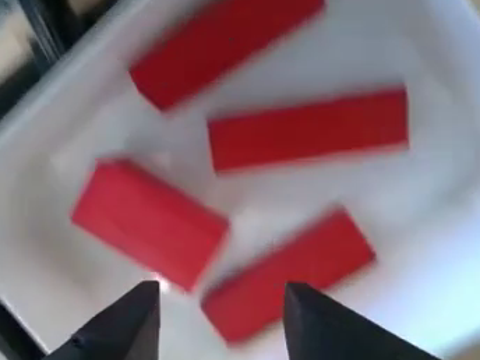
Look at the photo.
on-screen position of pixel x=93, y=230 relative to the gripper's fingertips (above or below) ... above
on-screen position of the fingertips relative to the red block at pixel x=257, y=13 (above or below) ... below
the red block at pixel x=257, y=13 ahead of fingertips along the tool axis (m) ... 0.100
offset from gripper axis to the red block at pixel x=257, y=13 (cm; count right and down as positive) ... [1.7, -7.4]
